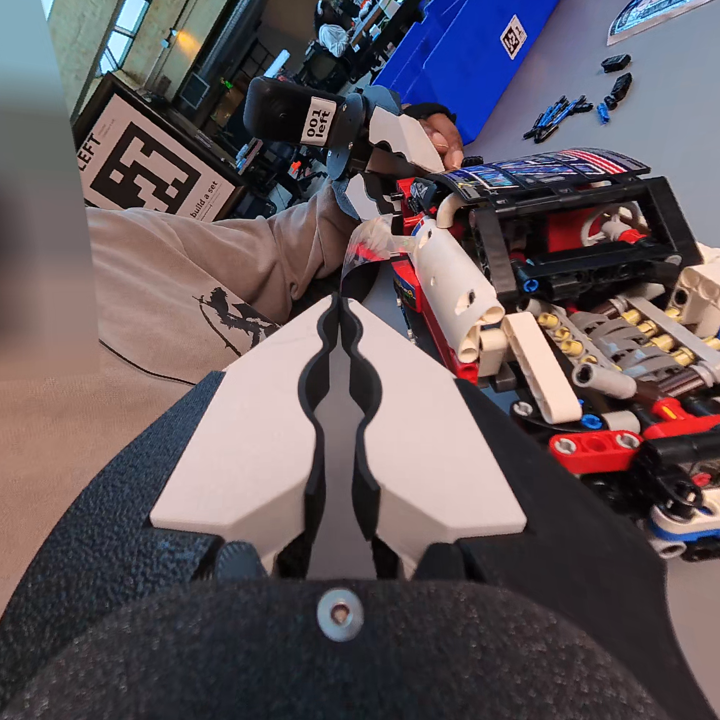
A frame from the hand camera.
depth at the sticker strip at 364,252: 23 cm.
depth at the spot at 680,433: 11 cm.
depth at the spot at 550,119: 35 cm.
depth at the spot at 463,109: 43 cm.
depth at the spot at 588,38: 39 cm.
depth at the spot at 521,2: 45 cm.
